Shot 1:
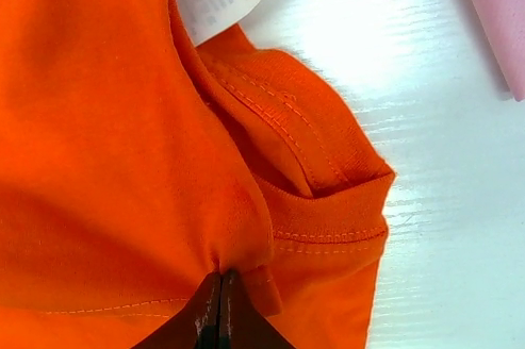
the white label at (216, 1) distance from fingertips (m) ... 0.092
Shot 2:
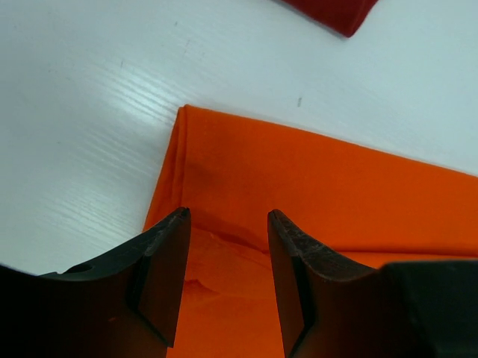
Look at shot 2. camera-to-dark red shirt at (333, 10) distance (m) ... 0.182
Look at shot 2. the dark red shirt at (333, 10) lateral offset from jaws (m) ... 0.064 right
